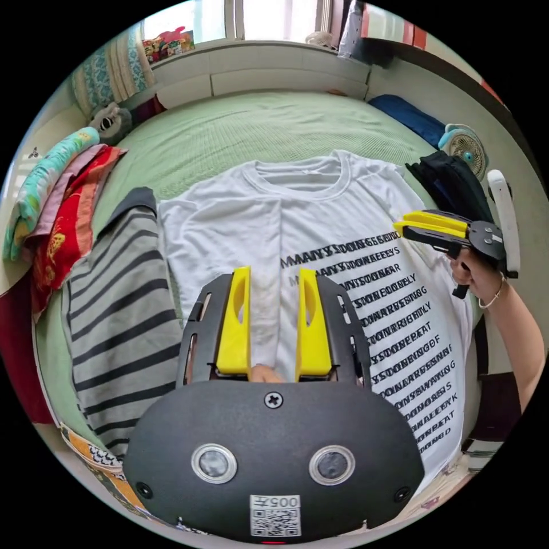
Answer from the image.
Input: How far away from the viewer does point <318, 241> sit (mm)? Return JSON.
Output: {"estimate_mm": 243}
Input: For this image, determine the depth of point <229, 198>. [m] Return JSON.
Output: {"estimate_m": 0.260}
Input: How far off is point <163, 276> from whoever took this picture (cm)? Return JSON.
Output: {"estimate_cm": 17.5}
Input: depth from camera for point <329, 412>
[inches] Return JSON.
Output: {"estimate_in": 1.7}
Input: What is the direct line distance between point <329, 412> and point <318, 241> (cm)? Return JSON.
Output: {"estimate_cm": 23.1}
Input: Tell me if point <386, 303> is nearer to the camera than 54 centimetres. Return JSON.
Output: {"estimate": true}
